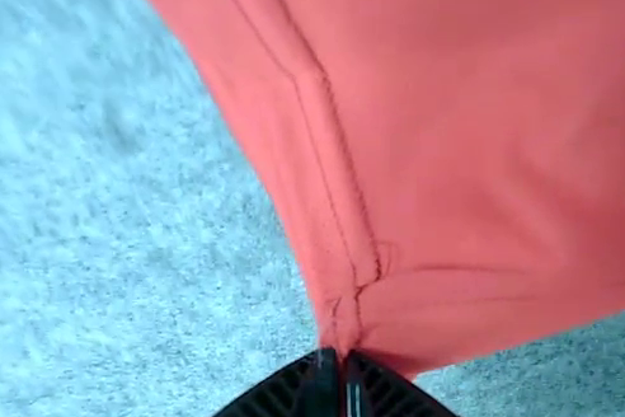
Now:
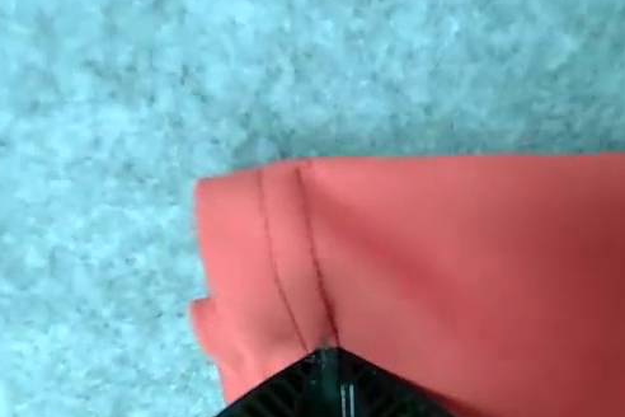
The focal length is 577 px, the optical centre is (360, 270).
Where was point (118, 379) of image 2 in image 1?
[94, 78]
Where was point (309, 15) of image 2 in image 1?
out of view
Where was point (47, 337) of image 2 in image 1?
[23, 52]
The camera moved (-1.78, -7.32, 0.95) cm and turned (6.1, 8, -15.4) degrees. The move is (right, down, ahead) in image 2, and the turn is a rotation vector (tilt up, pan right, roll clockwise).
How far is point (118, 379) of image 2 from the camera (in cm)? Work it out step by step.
Same point in image 1: (94, 78)
Lens distortion: small
Without the rotation = (94, 78) rotated by (-6.1, -8, 15.4) degrees = (59, 57)
Disparity in y = 57 - 379 = -322 px
Pixels from centre = 57 - 270 = -213 px
Depth = (focal length · move down - pixels from centre · move ahead) / disparity = (577 · (-7.32) - (-213) · 0.95) / (-322) = (-4223.64 - (-202.35)) / (-322) = -4021.29 / (-322) = 12.5 cm
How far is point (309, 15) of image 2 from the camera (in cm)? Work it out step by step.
Same point in image 1: out of view, so can't triangulate
Depth by eye ≈ 9.8 cm
